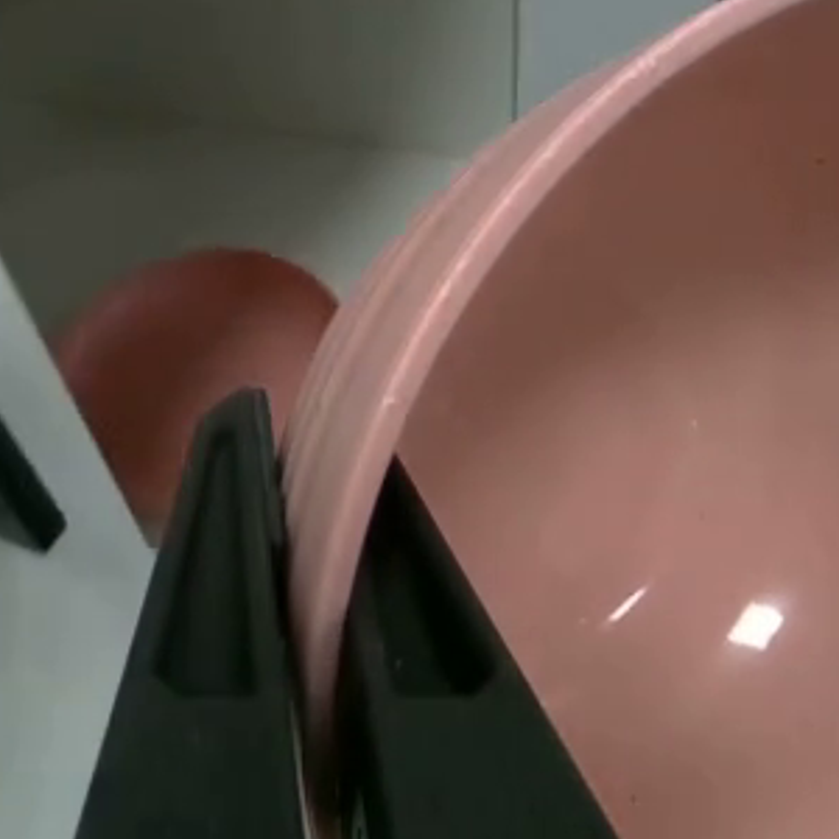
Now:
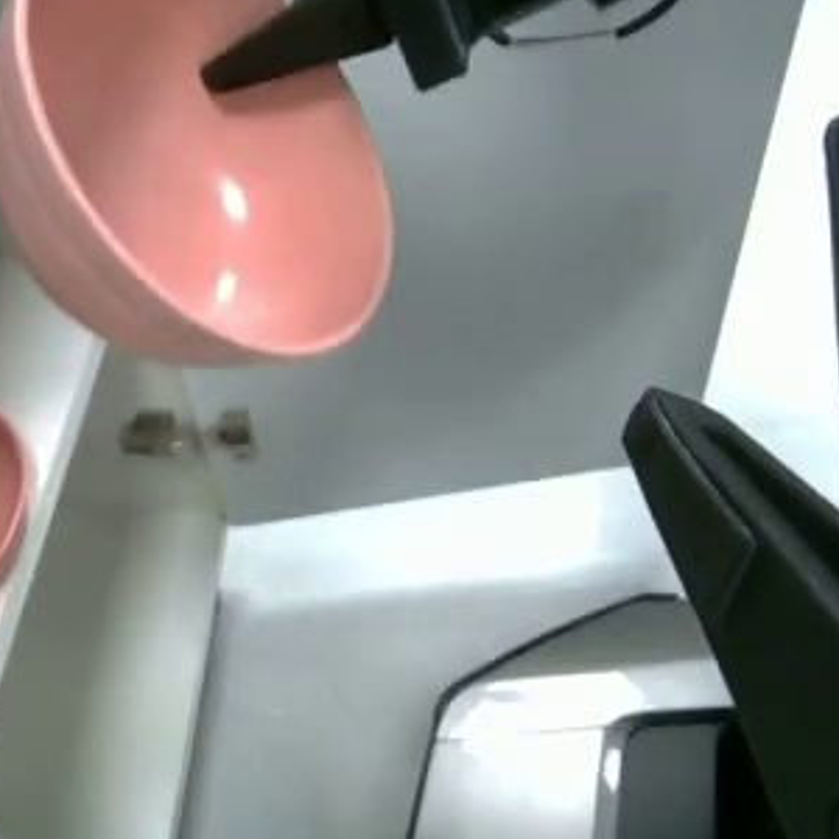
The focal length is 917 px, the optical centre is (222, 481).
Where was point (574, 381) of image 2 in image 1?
out of view
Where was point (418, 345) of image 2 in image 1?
hidden
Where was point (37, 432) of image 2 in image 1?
hidden
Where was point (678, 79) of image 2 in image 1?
out of view
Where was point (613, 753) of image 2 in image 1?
out of view
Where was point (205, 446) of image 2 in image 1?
hidden
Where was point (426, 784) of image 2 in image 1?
hidden
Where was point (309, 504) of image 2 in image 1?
hidden
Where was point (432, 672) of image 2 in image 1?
hidden
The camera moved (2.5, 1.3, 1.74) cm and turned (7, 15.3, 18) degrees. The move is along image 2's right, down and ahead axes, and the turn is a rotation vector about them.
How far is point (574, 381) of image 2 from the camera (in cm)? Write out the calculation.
Match in image 1: out of view, so can't triangulate
Estimated depth ≈ 69.1 cm
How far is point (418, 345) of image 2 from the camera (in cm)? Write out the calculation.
Match in image 1: hidden, so can't triangulate
Estimated depth ≈ 65.8 cm
